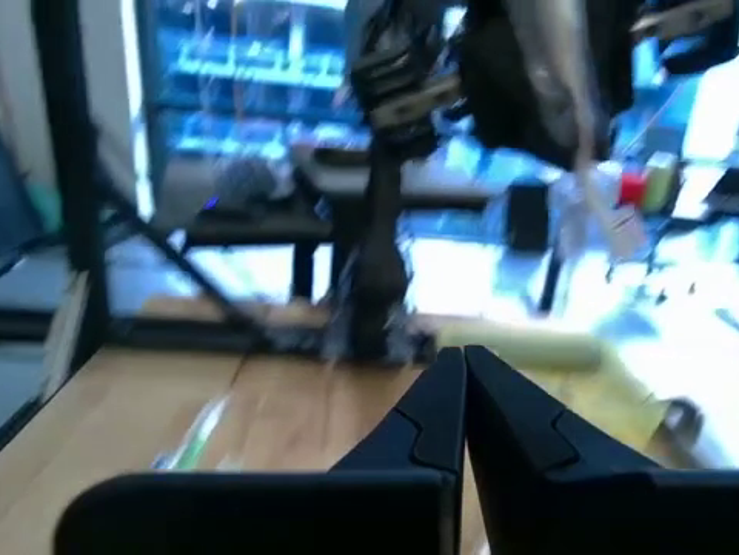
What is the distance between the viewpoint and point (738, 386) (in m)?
2.277

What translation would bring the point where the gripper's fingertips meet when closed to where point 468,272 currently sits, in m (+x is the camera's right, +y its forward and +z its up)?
(0.659, 3.232, 0.055)

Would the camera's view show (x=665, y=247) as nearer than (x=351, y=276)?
No

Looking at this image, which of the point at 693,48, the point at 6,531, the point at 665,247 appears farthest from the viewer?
the point at 665,247

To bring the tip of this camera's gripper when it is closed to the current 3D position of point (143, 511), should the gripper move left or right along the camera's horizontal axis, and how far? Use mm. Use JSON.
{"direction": "left", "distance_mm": 38}

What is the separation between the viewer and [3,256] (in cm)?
282.5

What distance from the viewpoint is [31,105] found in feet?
10.422

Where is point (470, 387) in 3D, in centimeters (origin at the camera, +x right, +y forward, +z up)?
(1.7, 8.3, -1.9)

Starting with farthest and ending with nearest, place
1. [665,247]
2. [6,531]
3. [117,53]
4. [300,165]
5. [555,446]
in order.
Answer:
[665,247] → [117,53] → [300,165] → [6,531] → [555,446]

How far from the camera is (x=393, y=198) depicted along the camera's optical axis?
2.090ft

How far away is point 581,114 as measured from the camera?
0.188 m

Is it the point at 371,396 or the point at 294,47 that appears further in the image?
the point at 294,47

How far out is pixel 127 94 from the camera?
10.703ft

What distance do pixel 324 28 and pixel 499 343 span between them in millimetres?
3203

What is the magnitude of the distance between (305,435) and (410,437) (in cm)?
52.7

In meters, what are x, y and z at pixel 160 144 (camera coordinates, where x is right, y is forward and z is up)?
(-1.438, 3.623, 0.928)

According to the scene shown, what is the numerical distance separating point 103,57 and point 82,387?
3.177 m

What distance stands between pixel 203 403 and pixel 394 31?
467mm

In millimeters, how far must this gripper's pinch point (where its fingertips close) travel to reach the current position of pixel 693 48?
227

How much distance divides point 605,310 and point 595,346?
260.1cm

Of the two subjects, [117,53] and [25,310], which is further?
[117,53]

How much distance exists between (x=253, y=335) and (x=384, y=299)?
0.183 meters

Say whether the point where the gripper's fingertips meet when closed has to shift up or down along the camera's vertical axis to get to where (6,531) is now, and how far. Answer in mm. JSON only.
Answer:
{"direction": "down", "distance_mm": 188}

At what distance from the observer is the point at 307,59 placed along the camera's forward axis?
342.3 centimetres

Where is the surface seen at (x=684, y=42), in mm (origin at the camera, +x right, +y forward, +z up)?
(157, 231, 117)

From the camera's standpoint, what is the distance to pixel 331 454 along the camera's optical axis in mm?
536

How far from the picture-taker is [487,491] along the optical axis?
0.080 m
